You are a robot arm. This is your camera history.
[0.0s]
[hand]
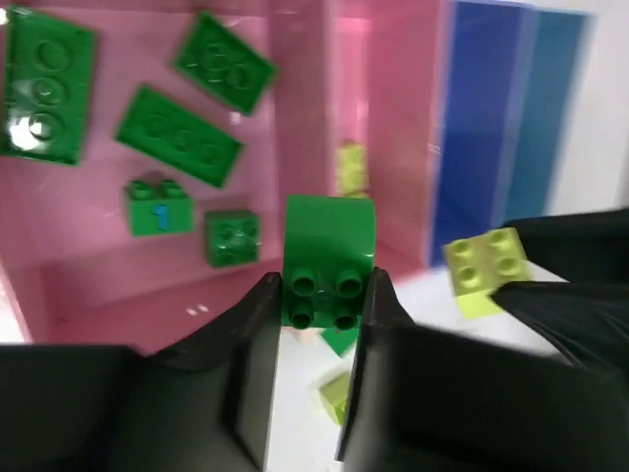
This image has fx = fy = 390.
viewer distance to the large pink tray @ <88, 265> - 8.6 inches
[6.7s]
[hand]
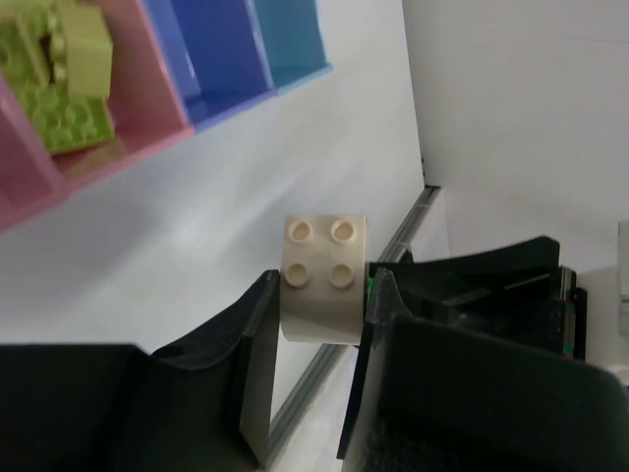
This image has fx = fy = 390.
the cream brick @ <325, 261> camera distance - 5.5 inches
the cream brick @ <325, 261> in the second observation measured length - 1.9 inches
